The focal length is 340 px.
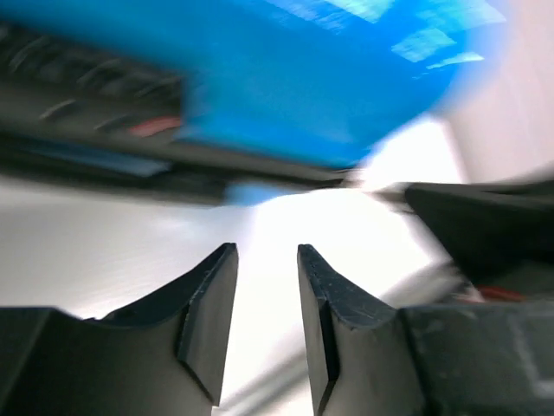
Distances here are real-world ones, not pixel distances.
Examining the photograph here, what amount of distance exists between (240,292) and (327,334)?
269mm

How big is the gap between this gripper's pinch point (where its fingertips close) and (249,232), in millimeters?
196

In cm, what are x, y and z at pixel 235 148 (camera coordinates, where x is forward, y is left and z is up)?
(17.0, 2.2, 3.2)

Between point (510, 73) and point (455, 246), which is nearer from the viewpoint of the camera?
point (455, 246)

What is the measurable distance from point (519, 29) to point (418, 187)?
54.7 centimetres

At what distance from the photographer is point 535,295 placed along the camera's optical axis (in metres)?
0.21

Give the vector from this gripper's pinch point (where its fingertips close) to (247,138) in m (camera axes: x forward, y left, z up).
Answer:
(0.016, 0.010, 0.053)

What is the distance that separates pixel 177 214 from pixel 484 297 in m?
0.25

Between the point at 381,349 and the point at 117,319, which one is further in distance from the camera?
the point at 117,319

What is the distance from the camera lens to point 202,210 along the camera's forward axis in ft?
1.04

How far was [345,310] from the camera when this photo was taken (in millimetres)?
74

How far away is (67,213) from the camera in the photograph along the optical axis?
0.25 meters

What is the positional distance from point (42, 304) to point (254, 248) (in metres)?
0.18

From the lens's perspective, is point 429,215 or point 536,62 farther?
point 536,62

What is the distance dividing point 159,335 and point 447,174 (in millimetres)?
733

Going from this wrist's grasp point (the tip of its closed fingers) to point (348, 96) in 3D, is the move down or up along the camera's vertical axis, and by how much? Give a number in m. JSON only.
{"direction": "up", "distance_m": 0.070}

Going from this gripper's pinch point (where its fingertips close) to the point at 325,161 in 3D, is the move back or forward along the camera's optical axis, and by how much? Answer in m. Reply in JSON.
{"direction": "forward", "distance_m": 0.049}

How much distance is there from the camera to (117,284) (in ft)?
0.84

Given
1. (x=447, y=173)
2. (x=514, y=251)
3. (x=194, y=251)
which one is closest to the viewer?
(x=514, y=251)

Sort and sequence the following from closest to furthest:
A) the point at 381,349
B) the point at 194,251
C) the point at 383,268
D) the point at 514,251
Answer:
the point at 381,349
the point at 514,251
the point at 194,251
the point at 383,268

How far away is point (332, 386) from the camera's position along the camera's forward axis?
0.07 meters

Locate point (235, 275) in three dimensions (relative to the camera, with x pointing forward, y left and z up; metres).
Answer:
(0.143, 0.018, -0.026)

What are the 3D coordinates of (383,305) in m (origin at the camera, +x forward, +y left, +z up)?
(0.079, -0.024, -0.022)

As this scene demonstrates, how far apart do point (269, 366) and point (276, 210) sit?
0.16 meters

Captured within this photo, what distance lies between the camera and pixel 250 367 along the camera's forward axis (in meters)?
0.30

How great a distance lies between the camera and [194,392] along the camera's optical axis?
7.7 centimetres

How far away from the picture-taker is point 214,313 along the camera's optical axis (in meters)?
0.10
